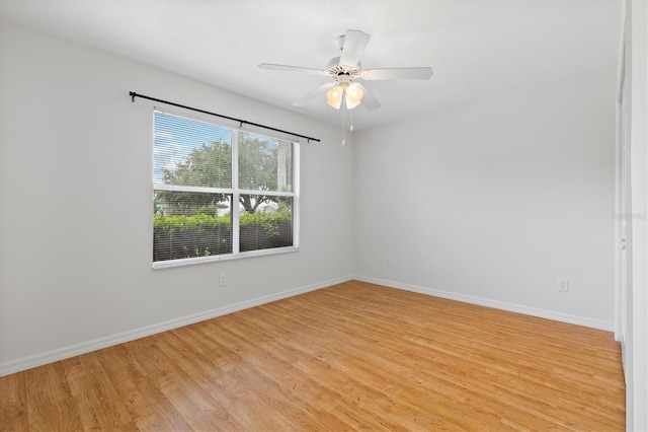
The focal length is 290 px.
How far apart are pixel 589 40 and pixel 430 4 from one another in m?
1.44

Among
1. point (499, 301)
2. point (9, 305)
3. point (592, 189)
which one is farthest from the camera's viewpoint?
point (499, 301)

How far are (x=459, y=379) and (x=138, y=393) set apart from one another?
6.95ft

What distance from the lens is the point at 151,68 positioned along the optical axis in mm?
2785

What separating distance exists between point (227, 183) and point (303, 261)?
5.12 feet

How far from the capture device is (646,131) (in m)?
0.74

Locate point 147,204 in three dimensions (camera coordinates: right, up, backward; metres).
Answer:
(-1.67, 0.11, -2.76)

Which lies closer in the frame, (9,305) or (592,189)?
(9,305)

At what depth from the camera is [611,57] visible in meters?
2.54

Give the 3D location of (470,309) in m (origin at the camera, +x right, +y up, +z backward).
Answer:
(1.74, -1.11, -3.47)

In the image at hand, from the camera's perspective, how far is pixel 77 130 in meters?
2.37

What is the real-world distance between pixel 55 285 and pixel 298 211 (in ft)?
8.59

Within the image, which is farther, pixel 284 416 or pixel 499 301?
pixel 499 301

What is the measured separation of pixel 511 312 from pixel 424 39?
304 cm

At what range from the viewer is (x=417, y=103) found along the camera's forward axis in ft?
12.2

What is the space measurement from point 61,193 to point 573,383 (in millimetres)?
3976

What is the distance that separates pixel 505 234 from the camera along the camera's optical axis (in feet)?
11.4

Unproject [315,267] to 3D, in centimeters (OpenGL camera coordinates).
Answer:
(-13, -77, -440)

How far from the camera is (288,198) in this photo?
414 centimetres

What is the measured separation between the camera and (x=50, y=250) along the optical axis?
7.38ft

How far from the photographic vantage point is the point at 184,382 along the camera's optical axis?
1.99 metres

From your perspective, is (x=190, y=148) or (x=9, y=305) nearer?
(x=9, y=305)

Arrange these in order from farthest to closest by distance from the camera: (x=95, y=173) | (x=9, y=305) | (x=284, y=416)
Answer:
(x=95, y=173) > (x=9, y=305) > (x=284, y=416)
